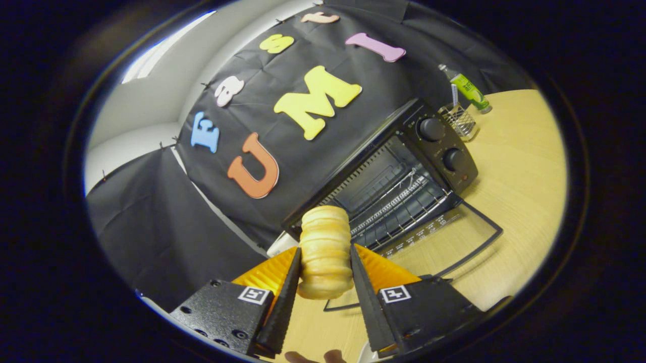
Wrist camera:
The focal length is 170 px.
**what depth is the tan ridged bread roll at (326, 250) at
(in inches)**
Depth: 4.9 in.

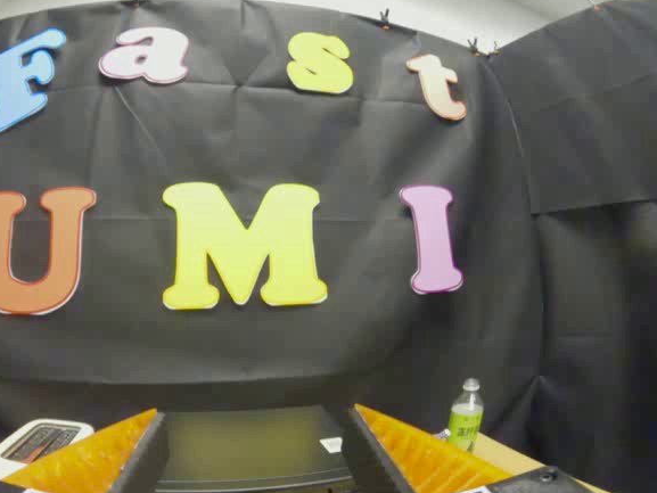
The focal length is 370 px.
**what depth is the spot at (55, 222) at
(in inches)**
Depth: 24.5 in.

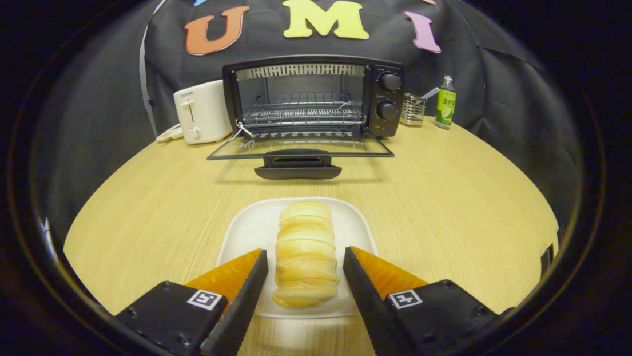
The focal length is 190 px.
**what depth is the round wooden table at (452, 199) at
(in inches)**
Depth: 8.5 in.

